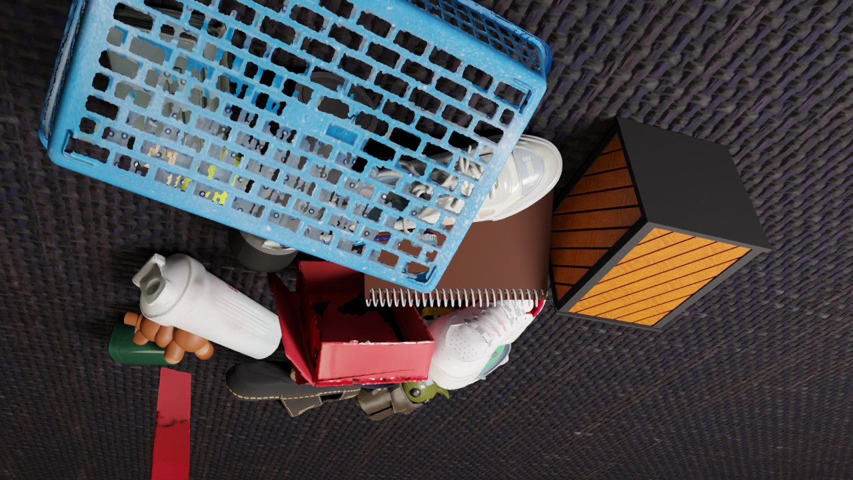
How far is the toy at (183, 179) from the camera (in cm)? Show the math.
Edges: (155, 177), (249, 182)
Actual size parallel to the image plane ≈ 10.0 cm
Apparent size = √((249 - 155)² + (182 - 177)²) = 94 px
Focal length ≈ 610 px
Depth = focal length · actual size / apparent size = 610 · 10.0 / 94 = 64.9 cm
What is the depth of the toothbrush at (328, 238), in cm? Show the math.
Edges: (263, 241), (436, 237)
Actual size parallel to the image plane ≈ 18.7 cm
Apparent size = √((436 - 263)² + (241 - 237)²) = 173 px
Depth = focal length · actual size / apparent size = 610 · 18.7 / 173 = 65.9 cm
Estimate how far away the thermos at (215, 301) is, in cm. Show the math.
Edges: (137, 272), (280, 343)
Actual size parallel to the image plane ≈ 22.1 cm
Apparent size = √((280 - 137)² + (343 - 272)²) = 160 px
Depth = focal length · actual size / apparent size = 610 · 22.1 / 160 = 84.3 cm
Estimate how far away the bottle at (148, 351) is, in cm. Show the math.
Edges: (111, 332), (168, 365)
Actual size parallel to the image plane ≈ 10.3 cm
Apparent size = √((168 - 111)² + (365 - 332)²) = 66 px
Depth = focal length · actual size / apparent size = 610 · 10.3 / 66 = 95.2 cm
